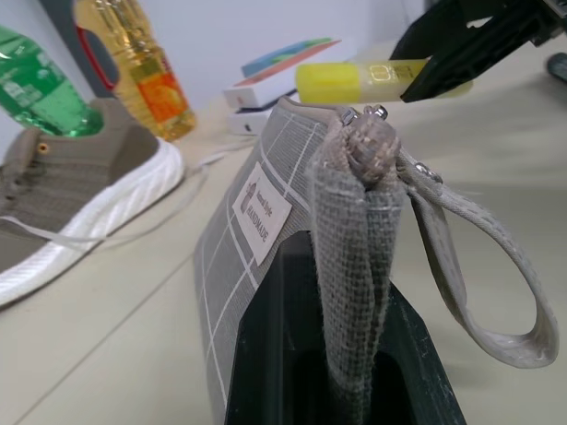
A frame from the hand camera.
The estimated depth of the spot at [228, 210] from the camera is 181 mm.
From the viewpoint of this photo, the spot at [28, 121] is 315 mm away.
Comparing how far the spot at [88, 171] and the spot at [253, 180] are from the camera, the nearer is the spot at [253, 180].
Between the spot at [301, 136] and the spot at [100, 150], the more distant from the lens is the spot at [100, 150].
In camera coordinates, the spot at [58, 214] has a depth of 315 mm.
